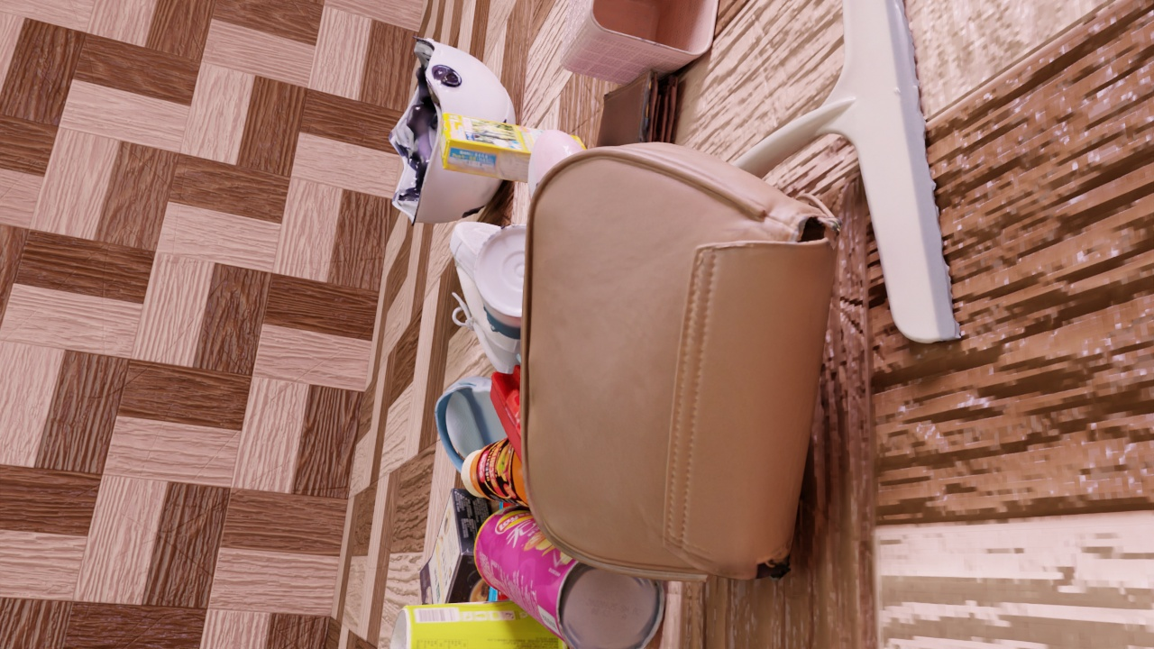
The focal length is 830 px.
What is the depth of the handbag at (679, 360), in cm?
39.5
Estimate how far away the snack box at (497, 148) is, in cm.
78.0
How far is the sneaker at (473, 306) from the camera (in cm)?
88.9
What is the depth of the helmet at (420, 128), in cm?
111.7
